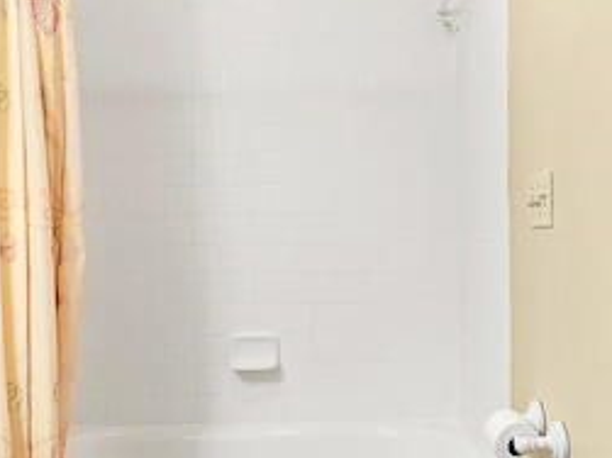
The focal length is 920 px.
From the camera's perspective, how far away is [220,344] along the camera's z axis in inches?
126

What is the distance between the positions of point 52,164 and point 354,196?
46.0 inches

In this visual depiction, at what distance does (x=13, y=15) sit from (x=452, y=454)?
5.86 ft

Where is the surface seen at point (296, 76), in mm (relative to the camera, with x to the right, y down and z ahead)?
(-31, -531, 3225)

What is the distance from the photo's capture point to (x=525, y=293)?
78.9 inches

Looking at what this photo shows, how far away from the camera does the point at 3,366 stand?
88.8 inches

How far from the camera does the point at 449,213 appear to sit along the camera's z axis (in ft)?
10.5

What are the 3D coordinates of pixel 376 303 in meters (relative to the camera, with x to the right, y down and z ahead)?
(0.25, 0.26, 3.19)

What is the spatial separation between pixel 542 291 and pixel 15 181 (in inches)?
50.6

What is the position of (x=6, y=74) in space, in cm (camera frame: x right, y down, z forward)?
(-74, -38, 232)

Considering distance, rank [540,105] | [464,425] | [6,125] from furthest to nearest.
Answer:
[464,425] > [6,125] > [540,105]

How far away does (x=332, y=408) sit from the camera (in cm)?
318

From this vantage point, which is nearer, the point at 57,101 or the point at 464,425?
the point at 57,101

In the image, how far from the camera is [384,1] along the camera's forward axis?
10.6 ft

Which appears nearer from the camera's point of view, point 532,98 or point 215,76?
point 532,98

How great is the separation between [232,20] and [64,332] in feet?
4.45

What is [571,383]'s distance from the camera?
1.59 meters

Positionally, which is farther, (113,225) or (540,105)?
(113,225)

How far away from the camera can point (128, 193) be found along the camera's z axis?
10.5 feet

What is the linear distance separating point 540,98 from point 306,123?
1458mm

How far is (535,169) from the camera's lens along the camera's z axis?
6.19ft

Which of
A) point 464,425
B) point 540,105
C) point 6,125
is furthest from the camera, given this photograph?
point 464,425

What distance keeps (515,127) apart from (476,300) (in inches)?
32.1
